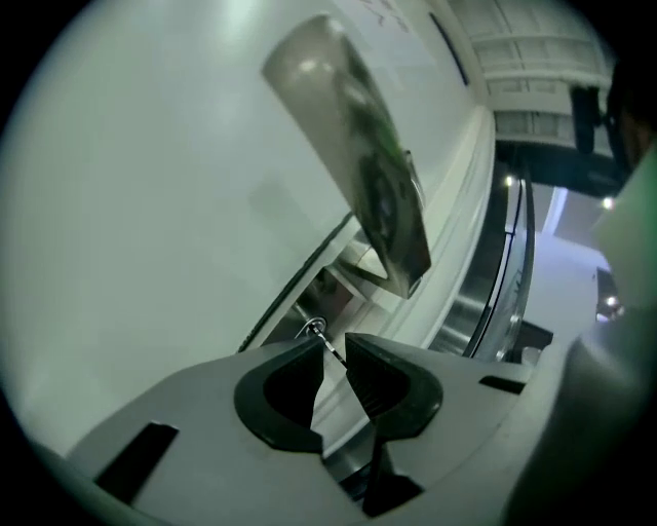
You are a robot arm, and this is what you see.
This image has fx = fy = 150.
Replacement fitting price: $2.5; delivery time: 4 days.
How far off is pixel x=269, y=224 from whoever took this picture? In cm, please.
8.9cm
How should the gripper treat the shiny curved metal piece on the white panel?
Gently, without scratching it.
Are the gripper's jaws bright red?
No, the jaws are black.
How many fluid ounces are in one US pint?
16 fluid ounces
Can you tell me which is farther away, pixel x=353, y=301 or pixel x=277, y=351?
Pixel x=353, y=301
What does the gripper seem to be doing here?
It seems to be working at a small metal fitting on a white panel, below a shiny metal handle.
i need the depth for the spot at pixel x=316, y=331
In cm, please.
11.8cm
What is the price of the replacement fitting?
The replacement fitting costs $2.5.
